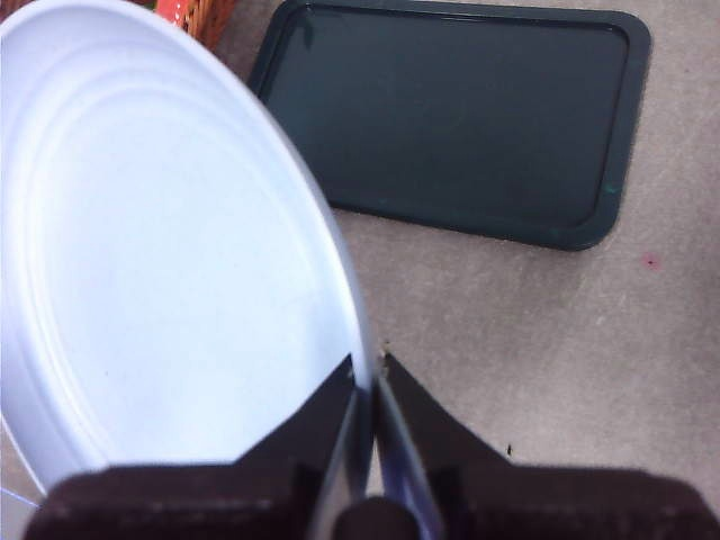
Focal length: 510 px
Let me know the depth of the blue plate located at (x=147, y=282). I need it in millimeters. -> roughly 181 millimeters
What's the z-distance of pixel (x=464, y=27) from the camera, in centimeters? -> roughly 35.8 centimeters
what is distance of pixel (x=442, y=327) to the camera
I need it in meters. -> roughly 0.308 meters
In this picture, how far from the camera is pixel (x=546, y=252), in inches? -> roughly 12.1 inches
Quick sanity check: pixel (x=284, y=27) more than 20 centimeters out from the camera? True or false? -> true
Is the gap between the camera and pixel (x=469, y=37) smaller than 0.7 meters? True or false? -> true
